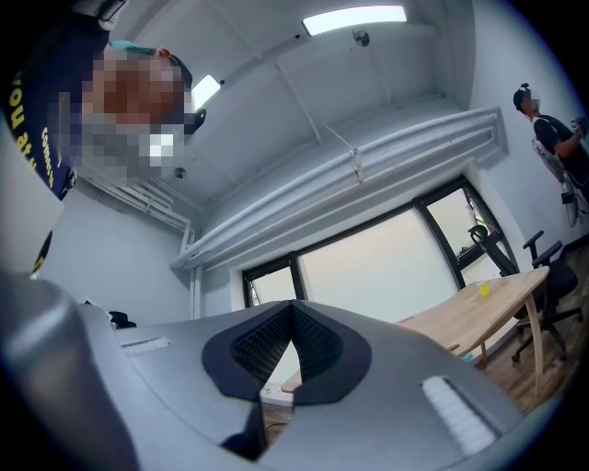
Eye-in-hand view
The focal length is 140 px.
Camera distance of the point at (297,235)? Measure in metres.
1.58
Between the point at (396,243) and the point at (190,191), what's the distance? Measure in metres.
3.32
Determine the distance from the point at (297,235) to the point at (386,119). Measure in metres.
2.14
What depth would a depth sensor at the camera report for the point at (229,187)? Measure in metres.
2.37
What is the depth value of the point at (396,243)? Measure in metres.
1.35
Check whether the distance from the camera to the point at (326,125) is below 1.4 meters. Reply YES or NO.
NO.
